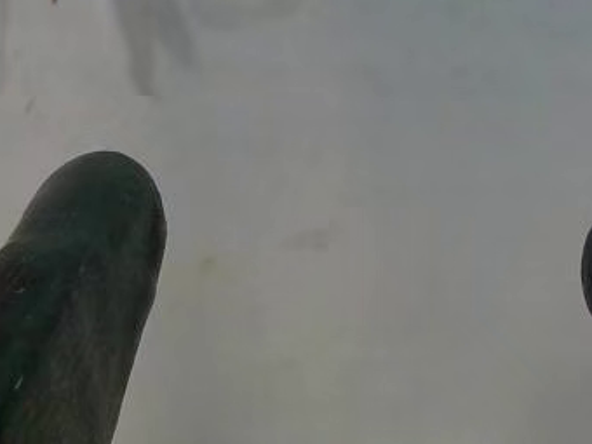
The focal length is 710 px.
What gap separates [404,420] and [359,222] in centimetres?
17.8

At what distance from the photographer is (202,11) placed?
37.2 cm

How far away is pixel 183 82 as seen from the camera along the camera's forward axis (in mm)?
391

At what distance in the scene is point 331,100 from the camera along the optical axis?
15.92 inches

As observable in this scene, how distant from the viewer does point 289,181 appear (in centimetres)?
43.0

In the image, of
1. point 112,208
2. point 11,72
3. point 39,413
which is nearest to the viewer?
point 39,413

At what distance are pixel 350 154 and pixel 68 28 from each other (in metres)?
0.173

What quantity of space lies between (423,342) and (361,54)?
0.217 meters

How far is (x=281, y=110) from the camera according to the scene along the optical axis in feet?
1.328

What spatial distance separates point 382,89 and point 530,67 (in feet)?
0.290

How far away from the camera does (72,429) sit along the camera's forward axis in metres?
0.074

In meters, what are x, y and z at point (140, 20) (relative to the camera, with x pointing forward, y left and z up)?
(0.371, 0.084, 0.108)

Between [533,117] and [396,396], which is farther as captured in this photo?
[396,396]

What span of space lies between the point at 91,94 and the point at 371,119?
0.524ft

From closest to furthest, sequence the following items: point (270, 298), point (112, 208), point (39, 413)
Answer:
point (39, 413) → point (112, 208) → point (270, 298)

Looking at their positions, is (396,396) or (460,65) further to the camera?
(396,396)

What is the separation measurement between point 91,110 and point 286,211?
0.427ft

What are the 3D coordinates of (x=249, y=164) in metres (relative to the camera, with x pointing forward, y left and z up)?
(0.421, 0.028, 0.035)

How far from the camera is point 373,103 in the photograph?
408mm

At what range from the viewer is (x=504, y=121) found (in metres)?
0.418

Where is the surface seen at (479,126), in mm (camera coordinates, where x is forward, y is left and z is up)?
(419, -111, 59)

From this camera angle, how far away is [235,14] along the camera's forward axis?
37.4 centimetres
